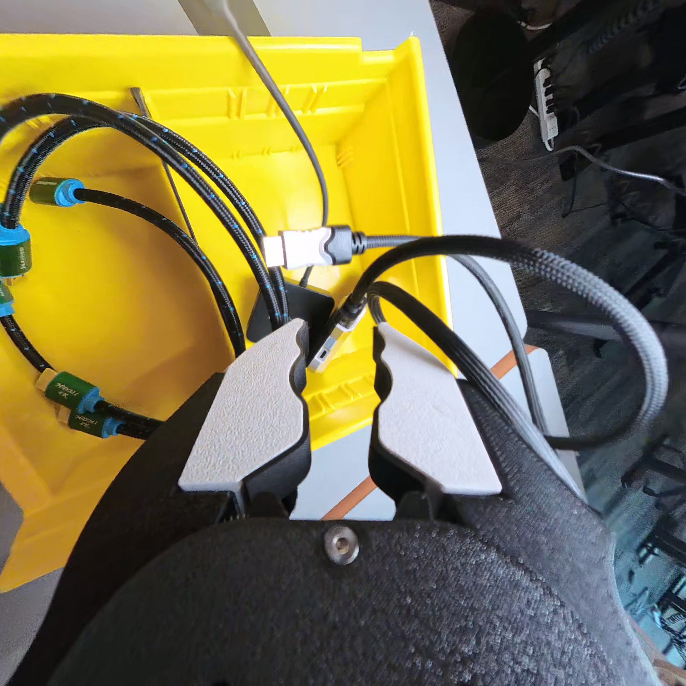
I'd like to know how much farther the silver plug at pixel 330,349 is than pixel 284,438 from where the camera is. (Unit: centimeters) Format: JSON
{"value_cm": 9.6}
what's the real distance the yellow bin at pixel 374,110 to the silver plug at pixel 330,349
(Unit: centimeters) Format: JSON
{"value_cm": 16.3}
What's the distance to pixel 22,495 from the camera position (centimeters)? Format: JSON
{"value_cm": 17.3}
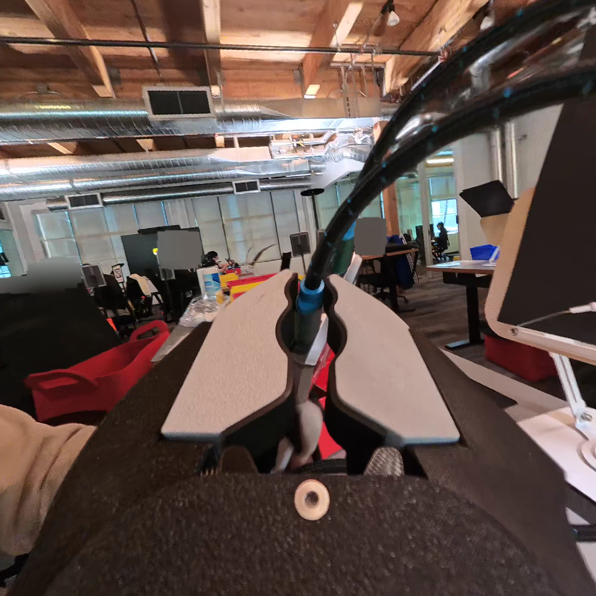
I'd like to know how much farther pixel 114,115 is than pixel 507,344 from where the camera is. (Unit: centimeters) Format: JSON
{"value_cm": 131.5}
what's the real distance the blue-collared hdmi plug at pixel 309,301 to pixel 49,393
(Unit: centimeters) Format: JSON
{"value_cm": 104.8}
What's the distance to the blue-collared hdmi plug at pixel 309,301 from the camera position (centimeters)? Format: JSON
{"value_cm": 12.0}
